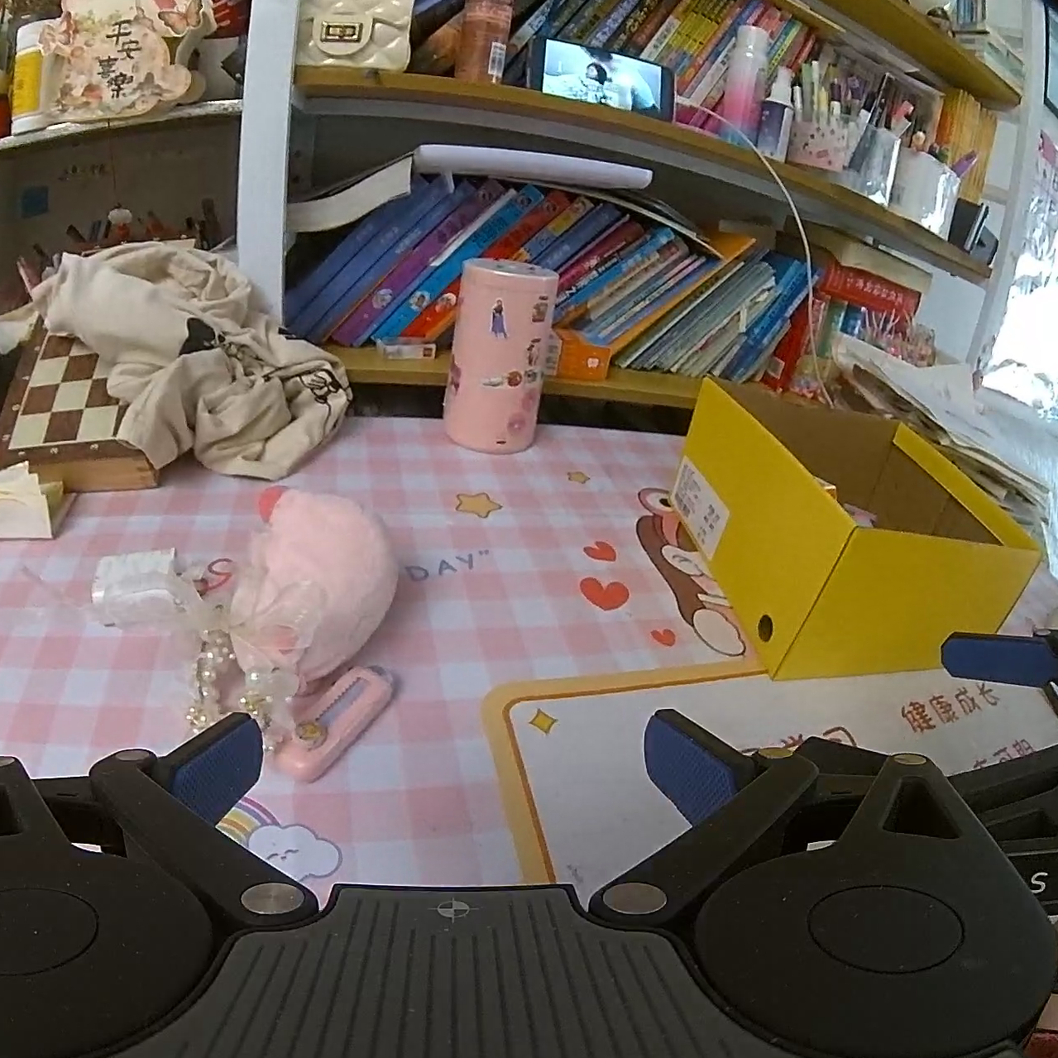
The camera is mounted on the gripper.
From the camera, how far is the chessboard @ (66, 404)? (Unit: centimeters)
41.2
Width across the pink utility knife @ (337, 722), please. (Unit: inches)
1.2
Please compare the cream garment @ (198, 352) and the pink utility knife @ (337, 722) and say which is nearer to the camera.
pink utility knife
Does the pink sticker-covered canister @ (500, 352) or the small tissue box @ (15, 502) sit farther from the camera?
pink sticker-covered canister
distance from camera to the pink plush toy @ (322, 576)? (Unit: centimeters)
29.5
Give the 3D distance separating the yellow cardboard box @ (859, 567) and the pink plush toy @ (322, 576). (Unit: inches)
11.5
